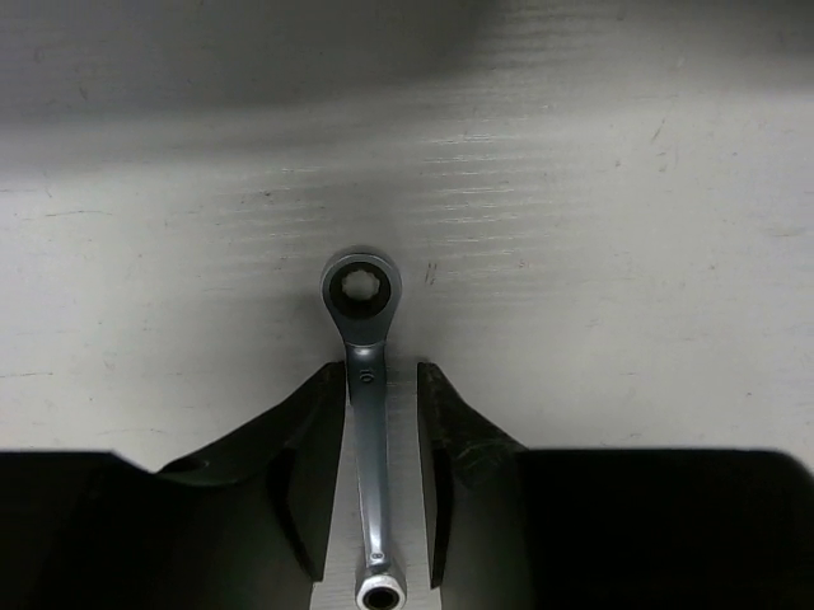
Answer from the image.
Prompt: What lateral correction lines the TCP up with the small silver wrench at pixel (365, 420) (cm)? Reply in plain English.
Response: The TCP must translate sideways to align with the small silver wrench at pixel (365, 420), by 0.4 centimeters to the left.

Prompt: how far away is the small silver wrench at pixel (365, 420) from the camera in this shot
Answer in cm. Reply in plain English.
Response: The depth of the small silver wrench at pixel (365, 420) is 15.3 centimeters.

